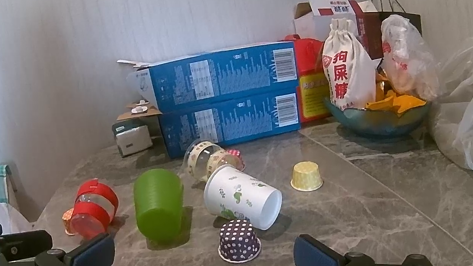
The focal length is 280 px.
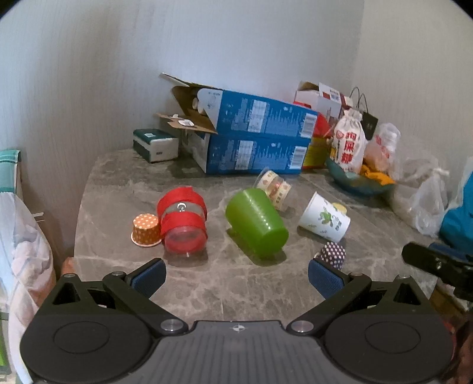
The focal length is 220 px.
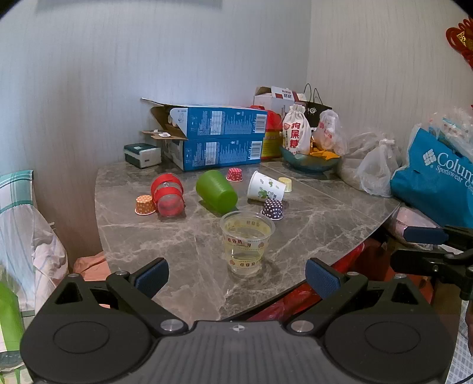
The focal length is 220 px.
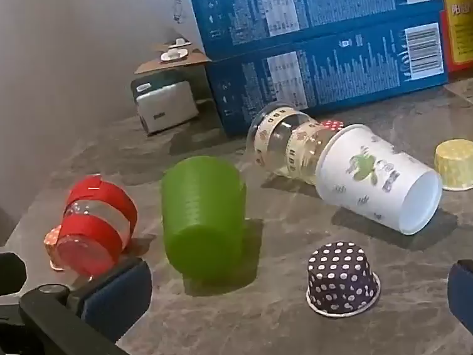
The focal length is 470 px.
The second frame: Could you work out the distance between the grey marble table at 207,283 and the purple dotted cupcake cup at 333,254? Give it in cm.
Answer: 17.8 cm
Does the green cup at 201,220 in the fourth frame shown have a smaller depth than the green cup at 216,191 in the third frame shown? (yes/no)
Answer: Yes
